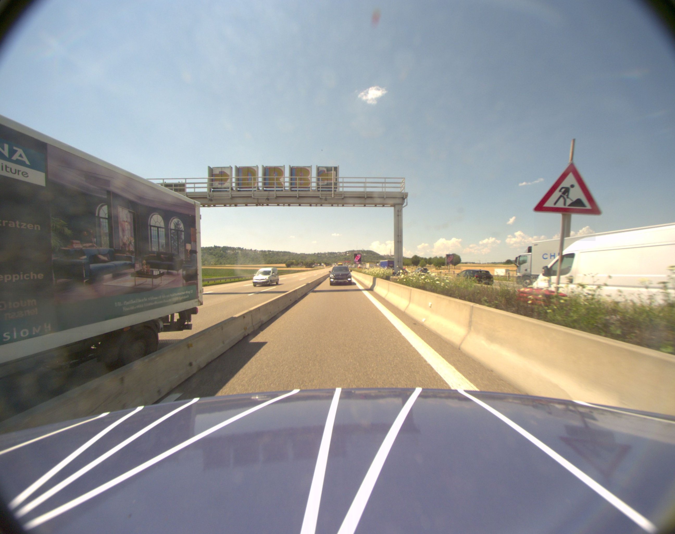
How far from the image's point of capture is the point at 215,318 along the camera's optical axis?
8.40 metres

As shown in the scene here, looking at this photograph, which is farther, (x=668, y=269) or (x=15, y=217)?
(x=668, y=269)

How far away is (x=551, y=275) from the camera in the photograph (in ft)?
52.1

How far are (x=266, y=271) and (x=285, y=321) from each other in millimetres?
16387

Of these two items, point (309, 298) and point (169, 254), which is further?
point (309, 298)

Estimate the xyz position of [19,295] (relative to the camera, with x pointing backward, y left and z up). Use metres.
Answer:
(-2.25, 3.04, -0.24)

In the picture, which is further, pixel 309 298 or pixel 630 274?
pixel 309 298

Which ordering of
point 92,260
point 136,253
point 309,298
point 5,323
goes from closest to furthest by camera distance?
point 5,323
point 92,260
point 136,253
point 309,298

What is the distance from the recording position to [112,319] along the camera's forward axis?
3172 mm

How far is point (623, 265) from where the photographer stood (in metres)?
5.93

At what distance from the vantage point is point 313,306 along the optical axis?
10.4 m

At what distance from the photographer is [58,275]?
8.43 feet

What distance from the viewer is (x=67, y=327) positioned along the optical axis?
2.64 m

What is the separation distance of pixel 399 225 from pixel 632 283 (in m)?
11.0

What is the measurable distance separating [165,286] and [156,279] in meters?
0.27

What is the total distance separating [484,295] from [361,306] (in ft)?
14.9

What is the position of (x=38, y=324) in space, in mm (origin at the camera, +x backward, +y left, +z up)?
(-2393, 3035, -556)

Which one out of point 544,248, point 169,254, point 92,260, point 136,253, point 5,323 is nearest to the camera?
point 5,323

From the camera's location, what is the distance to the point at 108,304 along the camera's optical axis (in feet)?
10.2

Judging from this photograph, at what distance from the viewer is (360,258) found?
5589cm

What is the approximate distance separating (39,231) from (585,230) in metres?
8.16

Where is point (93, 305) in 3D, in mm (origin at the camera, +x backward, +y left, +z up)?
(-2934, 3031, -447)

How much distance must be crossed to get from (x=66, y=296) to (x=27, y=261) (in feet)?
1.61
